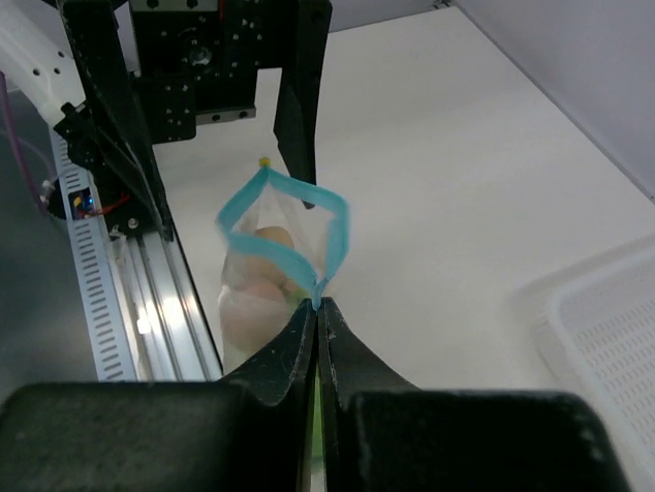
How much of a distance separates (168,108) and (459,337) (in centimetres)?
42.2

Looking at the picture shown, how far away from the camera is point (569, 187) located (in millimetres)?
647

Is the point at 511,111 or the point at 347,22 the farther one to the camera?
the point at 347,22

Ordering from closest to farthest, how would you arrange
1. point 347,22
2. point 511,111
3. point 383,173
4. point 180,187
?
1. point 180,187
2. point 383,173
3. point 511,111
4. point 347,22

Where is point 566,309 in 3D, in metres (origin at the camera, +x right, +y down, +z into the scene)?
(0.276, 0.073, 0.462)

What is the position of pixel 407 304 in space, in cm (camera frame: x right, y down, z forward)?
(10.4, 7.6, 52.7)

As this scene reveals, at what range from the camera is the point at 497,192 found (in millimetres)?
631

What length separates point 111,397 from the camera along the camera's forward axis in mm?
33

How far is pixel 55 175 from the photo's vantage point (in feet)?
1.942

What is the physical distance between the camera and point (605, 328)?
1.718 feet

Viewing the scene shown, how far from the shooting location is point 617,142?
680mm

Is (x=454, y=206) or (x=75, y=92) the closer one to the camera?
(x=75, y=92)

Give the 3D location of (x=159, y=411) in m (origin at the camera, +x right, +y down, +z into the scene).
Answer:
(-0.014, 0.013, 0.032)

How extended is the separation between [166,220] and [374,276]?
1.170 feet

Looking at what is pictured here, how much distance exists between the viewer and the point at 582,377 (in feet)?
1.287

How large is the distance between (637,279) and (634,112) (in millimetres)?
302

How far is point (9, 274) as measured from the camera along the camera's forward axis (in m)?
0.511

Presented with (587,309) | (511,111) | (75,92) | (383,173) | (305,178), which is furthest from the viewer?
(511,111)

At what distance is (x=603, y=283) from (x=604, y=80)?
0.402 m

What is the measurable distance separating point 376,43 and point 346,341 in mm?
823

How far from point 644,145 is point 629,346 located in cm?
33.9

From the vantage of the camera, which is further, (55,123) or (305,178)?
(55,123)

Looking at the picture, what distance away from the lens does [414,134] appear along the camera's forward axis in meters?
0.682
